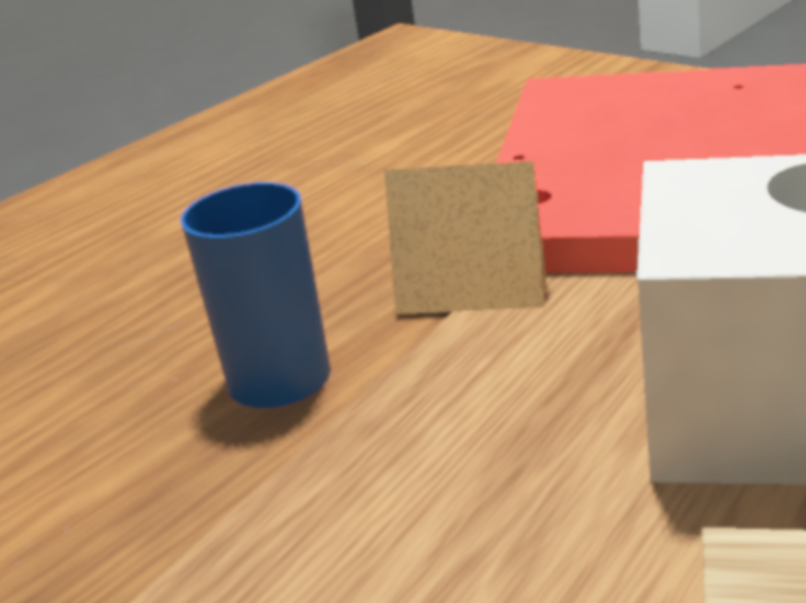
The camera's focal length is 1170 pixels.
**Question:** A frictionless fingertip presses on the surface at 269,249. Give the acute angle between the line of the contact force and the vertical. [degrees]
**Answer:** 89°.

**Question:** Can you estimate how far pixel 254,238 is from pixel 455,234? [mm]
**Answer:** 103 mm.

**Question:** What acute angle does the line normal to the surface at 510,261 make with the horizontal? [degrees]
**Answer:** 21°.

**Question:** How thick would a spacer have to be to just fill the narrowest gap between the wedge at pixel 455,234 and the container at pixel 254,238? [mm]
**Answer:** 37 mm.

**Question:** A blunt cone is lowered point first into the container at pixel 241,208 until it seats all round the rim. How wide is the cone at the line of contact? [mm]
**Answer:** 43 mm.

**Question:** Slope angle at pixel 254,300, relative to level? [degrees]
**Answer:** 89°.

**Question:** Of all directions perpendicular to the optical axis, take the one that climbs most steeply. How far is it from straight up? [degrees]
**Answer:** 30°.

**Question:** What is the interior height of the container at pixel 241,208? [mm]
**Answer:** 74 mm.

